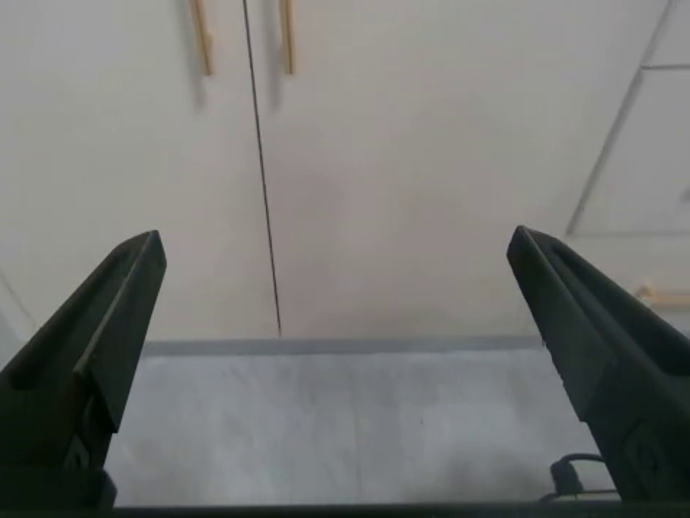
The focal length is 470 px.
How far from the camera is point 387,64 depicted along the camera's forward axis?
0.464 metres

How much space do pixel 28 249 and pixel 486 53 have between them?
59.4 cm

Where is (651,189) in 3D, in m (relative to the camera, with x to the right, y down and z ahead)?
(0.369, -0.084, 0.597)

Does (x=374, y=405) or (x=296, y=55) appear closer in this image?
(x=296, y=55)

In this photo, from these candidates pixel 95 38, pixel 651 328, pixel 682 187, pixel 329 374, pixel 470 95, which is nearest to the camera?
pixel 651 328

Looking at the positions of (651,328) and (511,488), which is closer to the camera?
(651,328)

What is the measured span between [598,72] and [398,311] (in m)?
0.392

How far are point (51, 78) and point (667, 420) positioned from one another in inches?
21.12

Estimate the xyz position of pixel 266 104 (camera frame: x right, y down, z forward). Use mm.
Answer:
(-82, -160, 479)

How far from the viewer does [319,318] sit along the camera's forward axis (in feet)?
2.358

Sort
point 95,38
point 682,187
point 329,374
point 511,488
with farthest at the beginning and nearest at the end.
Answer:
point 329,374 > point 511,488 > point 682,187 > point 95,38

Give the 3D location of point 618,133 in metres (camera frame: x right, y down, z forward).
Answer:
(0.300, -0.139, 0.543)

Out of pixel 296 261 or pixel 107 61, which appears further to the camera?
pixel 296 261

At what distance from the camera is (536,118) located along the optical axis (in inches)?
20.56

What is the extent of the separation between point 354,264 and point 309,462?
31.3cm

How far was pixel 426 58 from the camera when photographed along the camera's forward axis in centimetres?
46.5

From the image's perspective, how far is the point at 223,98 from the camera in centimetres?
47.1

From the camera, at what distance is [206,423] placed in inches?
28.86

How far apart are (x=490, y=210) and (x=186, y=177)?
374 millimetres

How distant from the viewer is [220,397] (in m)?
0.767

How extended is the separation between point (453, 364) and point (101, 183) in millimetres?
634

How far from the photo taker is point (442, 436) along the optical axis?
74.4 cm

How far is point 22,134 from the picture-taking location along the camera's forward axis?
1.549ft
